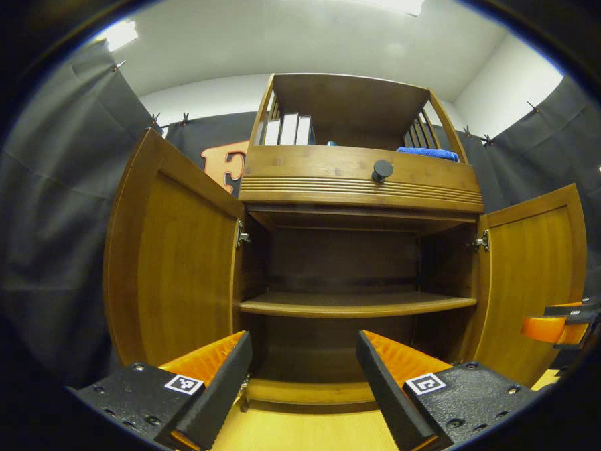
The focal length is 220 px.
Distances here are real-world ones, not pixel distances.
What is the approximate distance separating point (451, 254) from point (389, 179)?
0.316 metres

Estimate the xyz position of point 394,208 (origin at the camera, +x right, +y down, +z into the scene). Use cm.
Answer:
(18.8, -4.1, 40.0)

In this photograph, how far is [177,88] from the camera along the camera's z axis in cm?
153.8

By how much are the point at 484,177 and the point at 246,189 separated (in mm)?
1125

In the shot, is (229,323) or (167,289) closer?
(167,289)

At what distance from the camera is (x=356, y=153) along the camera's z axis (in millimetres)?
427

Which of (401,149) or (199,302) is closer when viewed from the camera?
(199,302)

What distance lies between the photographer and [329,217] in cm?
45.9

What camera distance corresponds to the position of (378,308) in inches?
15.12

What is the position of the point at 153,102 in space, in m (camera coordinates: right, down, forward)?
(-1.547, -1.476, 1.495)

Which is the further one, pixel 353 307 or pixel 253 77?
pixel 253 77

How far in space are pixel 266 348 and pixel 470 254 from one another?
27.36 inches

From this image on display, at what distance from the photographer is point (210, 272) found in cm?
30.6

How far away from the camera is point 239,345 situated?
12.0 centimetres

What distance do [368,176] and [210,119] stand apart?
3.402 feet

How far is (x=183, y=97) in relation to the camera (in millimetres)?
1481

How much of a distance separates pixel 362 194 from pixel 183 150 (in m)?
0.998

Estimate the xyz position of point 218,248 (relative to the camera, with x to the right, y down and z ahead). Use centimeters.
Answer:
(-13.6, 4.3, 33.4)

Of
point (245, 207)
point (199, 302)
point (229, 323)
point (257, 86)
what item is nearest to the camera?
point (199, 302)

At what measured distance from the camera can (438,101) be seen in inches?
20.84

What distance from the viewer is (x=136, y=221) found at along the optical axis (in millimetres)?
156

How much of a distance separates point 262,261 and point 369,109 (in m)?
0.801

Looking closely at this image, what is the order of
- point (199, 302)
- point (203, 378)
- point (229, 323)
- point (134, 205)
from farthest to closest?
point (229, 323)
point (199, 302)
point (134, 205)
point (203, 378)
